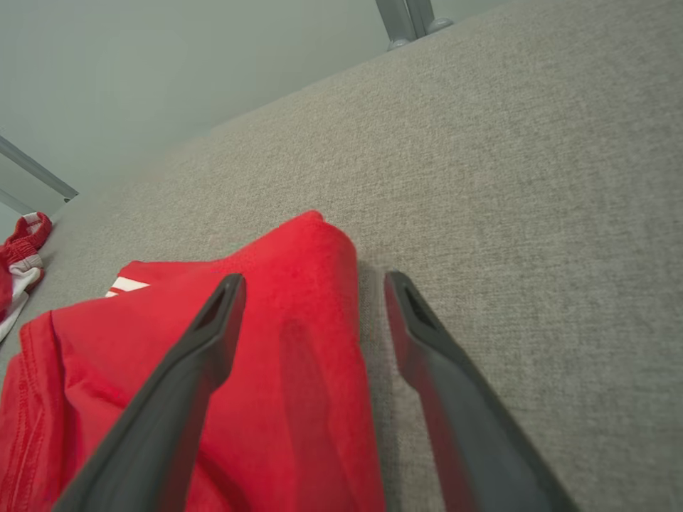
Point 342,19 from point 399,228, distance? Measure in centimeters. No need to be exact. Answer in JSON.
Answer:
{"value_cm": 48}
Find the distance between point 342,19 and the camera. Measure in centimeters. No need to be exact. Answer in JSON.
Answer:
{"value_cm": 50}
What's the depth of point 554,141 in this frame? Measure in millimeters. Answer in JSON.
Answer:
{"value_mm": 157}
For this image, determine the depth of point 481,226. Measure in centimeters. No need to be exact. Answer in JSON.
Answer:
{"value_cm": 15}
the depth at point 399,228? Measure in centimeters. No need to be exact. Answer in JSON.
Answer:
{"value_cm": 16}
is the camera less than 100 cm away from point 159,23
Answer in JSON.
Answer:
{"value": true}
